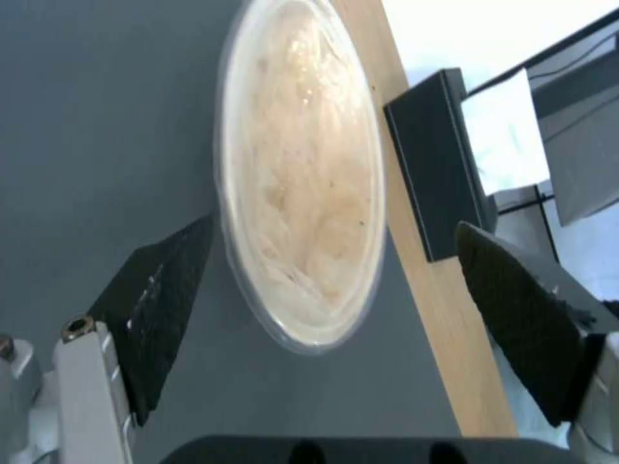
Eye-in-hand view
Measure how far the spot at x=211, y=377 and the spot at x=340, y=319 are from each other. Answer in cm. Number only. 8.4
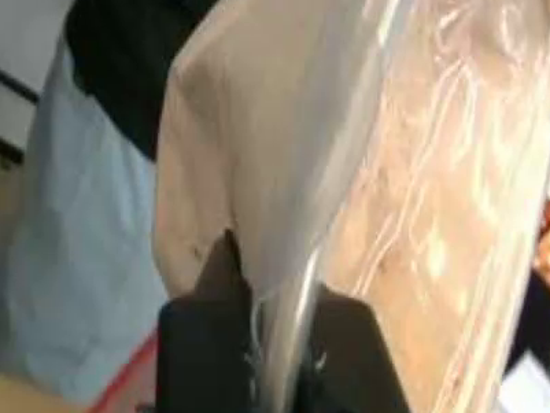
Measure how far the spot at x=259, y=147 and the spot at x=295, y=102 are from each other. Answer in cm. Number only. 1.0
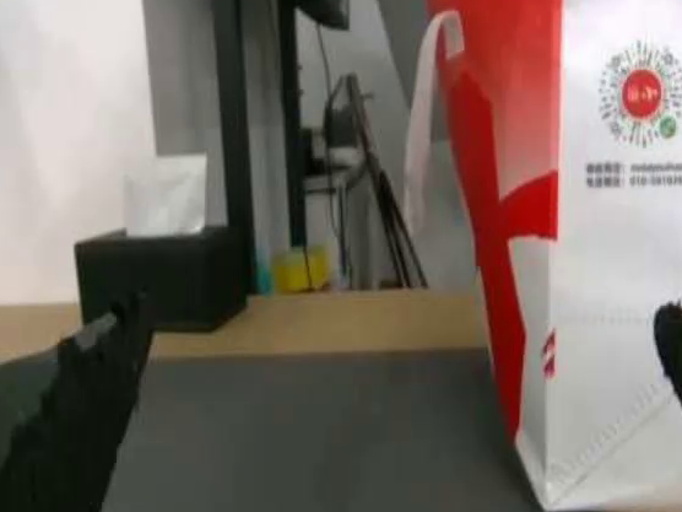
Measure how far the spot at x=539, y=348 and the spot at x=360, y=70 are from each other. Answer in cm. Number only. 281.0
